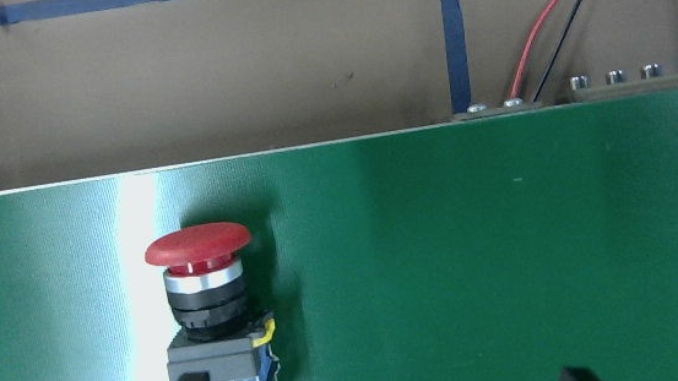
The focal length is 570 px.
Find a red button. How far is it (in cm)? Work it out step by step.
Location: (196, 250)
Edge pixels: (147, 262), (250, 236)
Apparent size = sqrt((250 - 147)**2 + (262 - 236)**2) = 106 px
Actual size ~ 3.9 cm
Depth = focal length * actual size / apparent size = 570 * 3.9 / 106 = 21.0 cm
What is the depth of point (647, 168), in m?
0.221
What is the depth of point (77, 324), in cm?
23.9
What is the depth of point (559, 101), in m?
0.292
